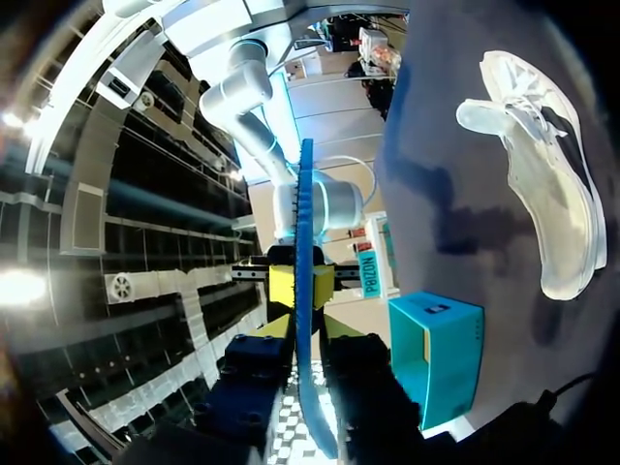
The photo places point (x=174, y=172) at a depth of 3.92 metres.
From the look of it, point (x=283, y=75) is 1.53 metres from the camera.
The distance between the lens and point (x=326, y=86) is 2.21 metres.
Point (x=451, y=155) is at a depth of 0.34 metres.
The real-world distance between point (x=211, y=186) and point (x=151, y=257) is approximately 2.69 metres.
Point (x=179, y=291) lies at roughly 3.80 metres from the camera.
